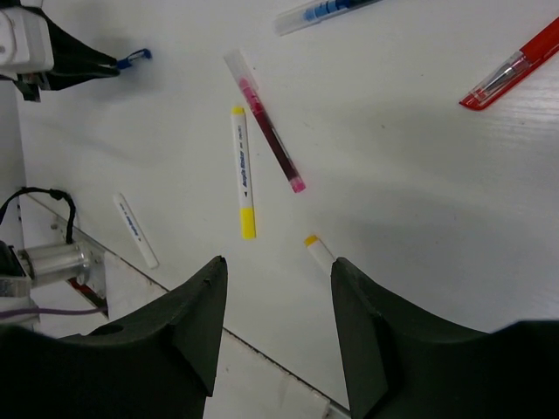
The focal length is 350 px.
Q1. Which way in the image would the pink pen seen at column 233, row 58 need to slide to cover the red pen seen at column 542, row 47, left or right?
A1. Right.

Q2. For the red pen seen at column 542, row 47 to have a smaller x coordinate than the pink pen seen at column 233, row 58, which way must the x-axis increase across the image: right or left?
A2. Left.

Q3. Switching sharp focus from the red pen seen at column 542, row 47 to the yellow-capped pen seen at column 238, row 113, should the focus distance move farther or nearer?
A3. Farther.

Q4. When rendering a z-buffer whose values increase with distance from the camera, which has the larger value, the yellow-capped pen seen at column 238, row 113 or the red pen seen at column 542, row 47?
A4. The yellow-capped pen.

